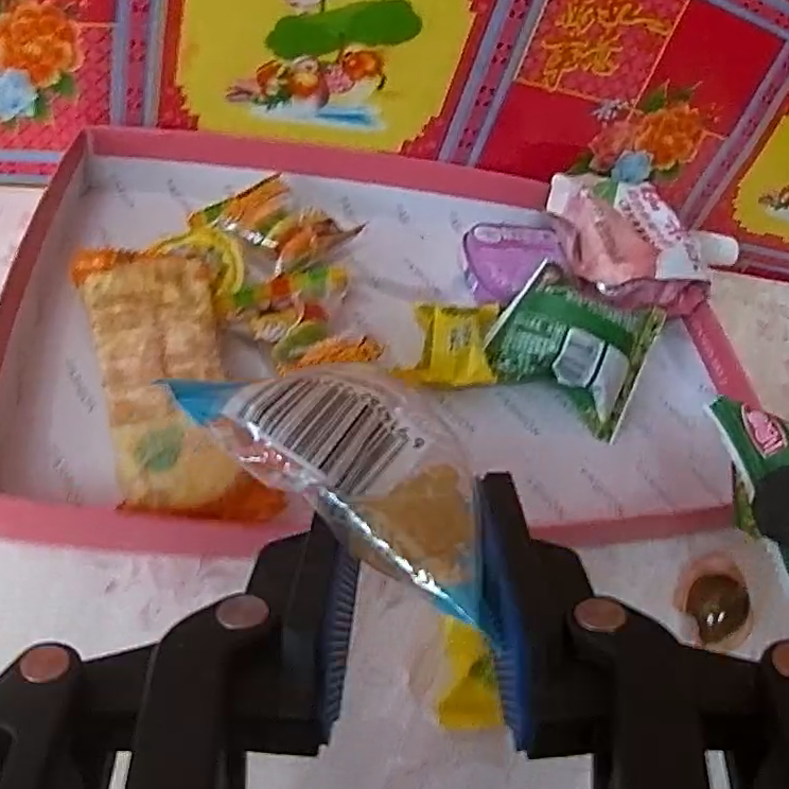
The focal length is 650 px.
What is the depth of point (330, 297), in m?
0.232
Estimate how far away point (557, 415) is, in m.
0.249
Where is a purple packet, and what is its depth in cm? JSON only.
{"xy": [500, 255], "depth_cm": 27.8}
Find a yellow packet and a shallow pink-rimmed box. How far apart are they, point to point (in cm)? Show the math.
Yellow packet: at (452, 355), depth: about 23.3 cm
Shallow pink-rimmed box: at (34, 441), depth: about 17.9 cm
Gap in the image plane: about 13.7 cm
Depth gap = 23.3 - 17.9 = 5.4 cm
Total distance = sqrt(gap in the image plane^2 + depth gap^2) = sqrt(13.7^2 + 5.4^2) = 14.7 cm
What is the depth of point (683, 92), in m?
0.279
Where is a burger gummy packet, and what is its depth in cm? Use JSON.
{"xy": [340, 437], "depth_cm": 10.0}
